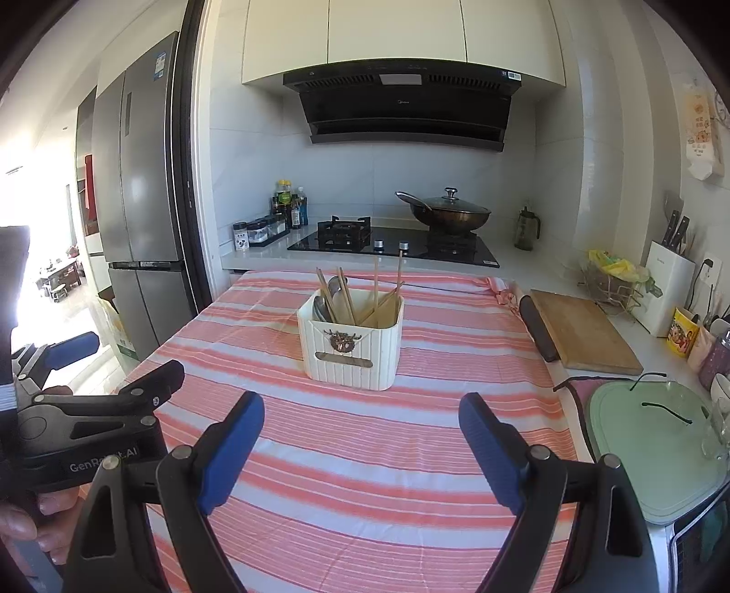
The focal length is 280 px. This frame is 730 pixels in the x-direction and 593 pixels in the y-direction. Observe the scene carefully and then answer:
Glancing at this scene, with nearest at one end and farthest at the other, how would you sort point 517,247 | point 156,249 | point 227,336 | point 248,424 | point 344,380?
point 248,424 → point 344,380 → point 227,336 → point 156,249 → point 517,247

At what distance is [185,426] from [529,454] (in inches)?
18.41

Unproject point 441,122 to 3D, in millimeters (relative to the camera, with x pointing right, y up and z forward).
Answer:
(341, 809, 936)

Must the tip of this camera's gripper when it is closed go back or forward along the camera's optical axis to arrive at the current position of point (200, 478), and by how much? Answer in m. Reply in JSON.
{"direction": "back", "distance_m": 0.066}

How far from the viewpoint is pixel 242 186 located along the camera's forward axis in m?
0.992

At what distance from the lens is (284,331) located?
0.612 meters

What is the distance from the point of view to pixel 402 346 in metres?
0.561

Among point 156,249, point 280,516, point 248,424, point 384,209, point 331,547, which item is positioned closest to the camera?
point 248,424

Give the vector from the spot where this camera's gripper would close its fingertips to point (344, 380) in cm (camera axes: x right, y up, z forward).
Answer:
(-2.7, -7.3, 33.3)

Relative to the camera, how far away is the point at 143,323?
4.038ft

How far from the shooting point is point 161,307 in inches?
43.49

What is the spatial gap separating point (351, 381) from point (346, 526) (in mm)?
243

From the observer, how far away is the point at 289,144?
1.220 metres

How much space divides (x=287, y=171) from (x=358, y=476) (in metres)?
1.420

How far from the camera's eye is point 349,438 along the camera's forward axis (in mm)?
372

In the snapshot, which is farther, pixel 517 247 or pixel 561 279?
pixel 517 247

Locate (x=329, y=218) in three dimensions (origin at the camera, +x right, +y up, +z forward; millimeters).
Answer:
(-160, 501, 1378)

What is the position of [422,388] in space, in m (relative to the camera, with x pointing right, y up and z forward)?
(0.106, -0.125, 0.457)

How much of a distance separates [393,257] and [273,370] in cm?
56.2

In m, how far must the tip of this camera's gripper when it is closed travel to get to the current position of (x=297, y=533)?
0.251

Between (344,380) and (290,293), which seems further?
(290,293)

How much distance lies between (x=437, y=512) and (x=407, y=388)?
8.82 inches

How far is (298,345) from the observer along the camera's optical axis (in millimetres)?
569

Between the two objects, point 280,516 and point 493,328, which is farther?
point 493,328

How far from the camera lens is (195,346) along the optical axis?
0.552m

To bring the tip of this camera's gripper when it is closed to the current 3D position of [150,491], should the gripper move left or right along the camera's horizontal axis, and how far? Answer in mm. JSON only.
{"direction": "left", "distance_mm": 68}

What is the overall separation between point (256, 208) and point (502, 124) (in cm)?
113.4
